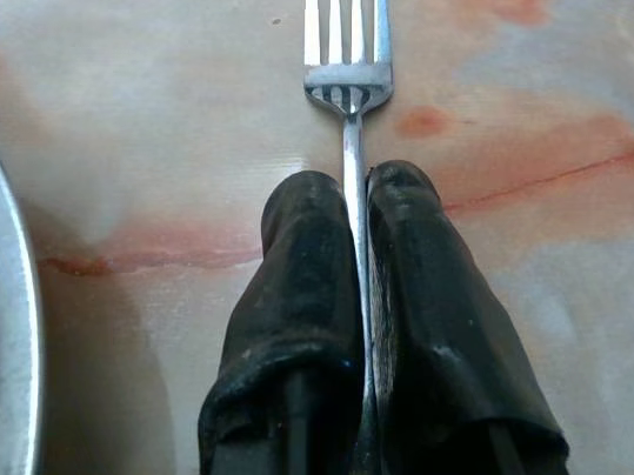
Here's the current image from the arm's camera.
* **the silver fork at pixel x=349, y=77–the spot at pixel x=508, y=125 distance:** 4.4 cm
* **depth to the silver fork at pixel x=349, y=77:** 12.7 cm
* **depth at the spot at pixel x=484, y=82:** 12.9 cm
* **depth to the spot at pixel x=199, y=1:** 14.2 cm
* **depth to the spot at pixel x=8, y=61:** 12.9 cm
